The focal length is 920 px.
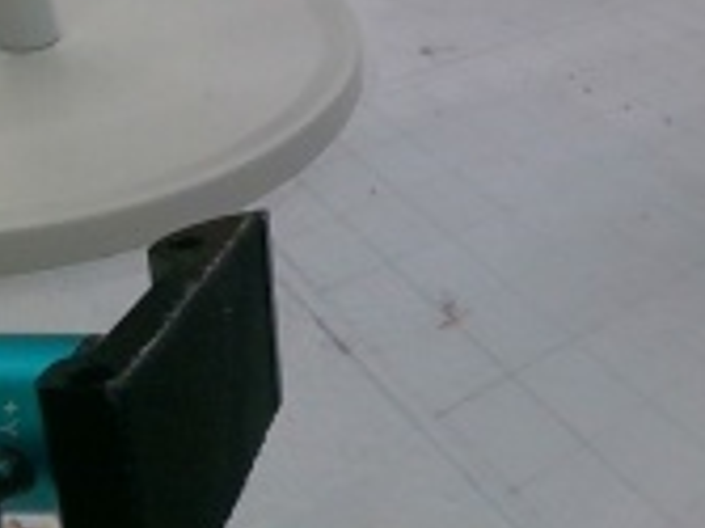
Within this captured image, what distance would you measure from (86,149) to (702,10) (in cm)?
24.4

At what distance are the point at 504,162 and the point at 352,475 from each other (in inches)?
4.69

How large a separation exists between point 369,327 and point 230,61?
0.391 ft

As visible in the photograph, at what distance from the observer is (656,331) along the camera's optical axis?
209 millimetres

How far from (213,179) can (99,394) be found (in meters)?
0.174

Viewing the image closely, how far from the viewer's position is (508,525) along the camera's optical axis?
17.1 centimetres

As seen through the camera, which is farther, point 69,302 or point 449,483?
point 69,302

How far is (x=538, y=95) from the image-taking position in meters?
0.298

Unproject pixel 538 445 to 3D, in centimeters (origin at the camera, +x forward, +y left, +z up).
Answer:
(18.5, -3.8, -3.7)

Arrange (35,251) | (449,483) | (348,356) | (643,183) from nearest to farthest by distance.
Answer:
(449,483)
(348,356)
(35,251)
(643,183)

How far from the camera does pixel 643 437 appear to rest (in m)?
0.186

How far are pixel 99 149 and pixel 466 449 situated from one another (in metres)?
0.132

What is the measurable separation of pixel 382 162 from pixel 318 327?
0.070m

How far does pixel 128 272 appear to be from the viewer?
230mm

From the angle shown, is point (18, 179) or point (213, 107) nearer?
point (18, 179)

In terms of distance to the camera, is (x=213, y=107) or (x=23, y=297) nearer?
(x=23, y=297)

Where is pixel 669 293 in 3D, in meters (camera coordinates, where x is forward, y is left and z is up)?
(0.220, -0.079, -0.007)

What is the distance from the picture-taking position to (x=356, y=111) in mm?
288

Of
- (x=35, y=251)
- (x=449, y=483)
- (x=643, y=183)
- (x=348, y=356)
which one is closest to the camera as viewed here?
(x=449, y=483)

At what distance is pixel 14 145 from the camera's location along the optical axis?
0.255 metres

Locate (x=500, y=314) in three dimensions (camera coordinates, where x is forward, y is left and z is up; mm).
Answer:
(216, -36, -12)

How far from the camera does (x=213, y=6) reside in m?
0.323

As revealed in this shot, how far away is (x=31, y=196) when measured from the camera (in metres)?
0.236
